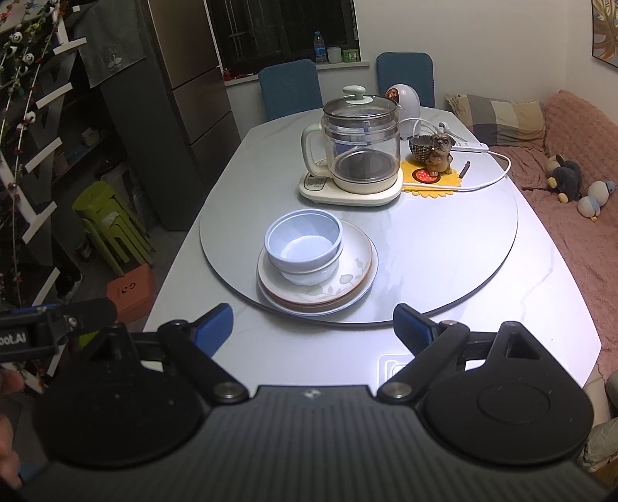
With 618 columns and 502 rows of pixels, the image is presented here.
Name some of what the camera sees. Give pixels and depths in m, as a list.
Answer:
- round grey turntable [444, 247]: 0.490 m

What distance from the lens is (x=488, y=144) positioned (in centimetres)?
151.7

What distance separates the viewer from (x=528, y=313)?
0.37m

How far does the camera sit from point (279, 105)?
1.67 metres

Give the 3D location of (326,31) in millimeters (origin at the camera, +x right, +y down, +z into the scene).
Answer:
(79, -1347, 1517)

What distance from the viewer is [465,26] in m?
1.26

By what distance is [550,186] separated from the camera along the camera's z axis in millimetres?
1105

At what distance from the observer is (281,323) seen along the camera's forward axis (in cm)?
45.6

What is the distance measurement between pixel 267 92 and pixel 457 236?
1.54 m

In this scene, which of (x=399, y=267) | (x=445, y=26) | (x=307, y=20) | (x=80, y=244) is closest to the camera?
(x=399, y=267)

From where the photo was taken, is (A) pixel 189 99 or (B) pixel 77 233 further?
(B) pixel 77 233

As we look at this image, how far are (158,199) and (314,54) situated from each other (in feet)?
4.83

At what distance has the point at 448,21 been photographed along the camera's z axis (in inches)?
50.19

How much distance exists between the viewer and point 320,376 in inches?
14.88

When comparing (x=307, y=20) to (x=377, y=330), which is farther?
(x=307, y=20)

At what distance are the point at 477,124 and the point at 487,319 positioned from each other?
1583mm

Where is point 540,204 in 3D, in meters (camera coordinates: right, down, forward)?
(1.093, -0.165, 1.063)

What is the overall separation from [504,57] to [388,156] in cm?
175.1
